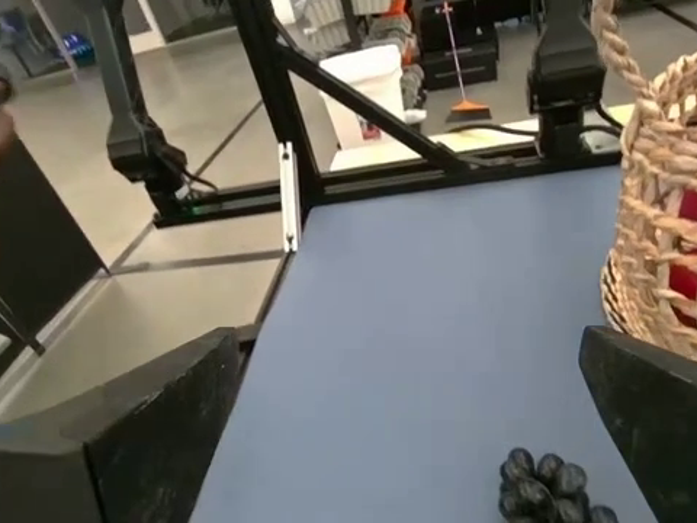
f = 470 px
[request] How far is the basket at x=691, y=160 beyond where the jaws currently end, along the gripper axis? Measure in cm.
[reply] 14.6
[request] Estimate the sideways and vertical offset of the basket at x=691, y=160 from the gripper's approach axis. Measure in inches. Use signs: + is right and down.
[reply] (6.2, -0.8)
